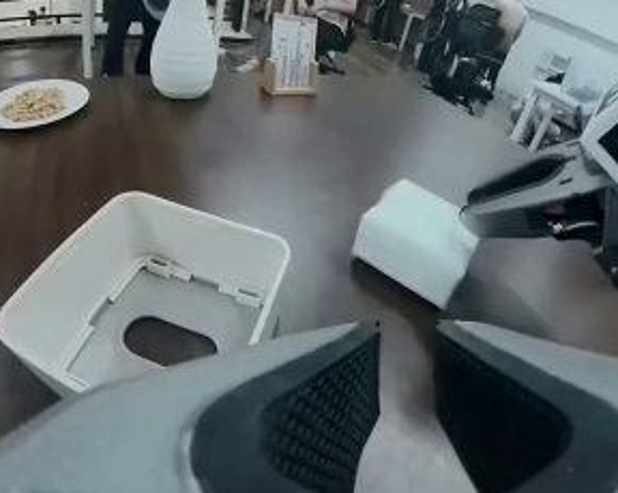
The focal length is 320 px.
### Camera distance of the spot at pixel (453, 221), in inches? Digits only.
10.8

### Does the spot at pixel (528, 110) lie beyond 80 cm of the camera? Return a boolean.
true

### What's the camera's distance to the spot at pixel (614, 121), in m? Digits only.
0.107

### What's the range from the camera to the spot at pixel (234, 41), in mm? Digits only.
3165

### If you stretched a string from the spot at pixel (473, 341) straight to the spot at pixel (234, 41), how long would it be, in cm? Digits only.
389.1

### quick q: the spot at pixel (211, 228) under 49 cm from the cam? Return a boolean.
true

